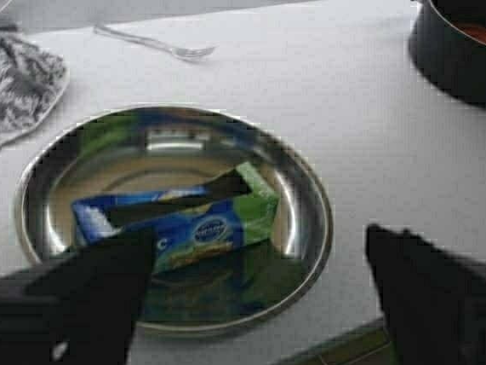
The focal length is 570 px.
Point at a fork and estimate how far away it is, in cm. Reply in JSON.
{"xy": [183, 53], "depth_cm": 71.9}
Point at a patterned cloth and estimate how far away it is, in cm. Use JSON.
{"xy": [31, 77], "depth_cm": 60.5}
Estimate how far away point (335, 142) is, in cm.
66.9
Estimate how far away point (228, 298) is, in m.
0.501
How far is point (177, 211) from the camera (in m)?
0.483
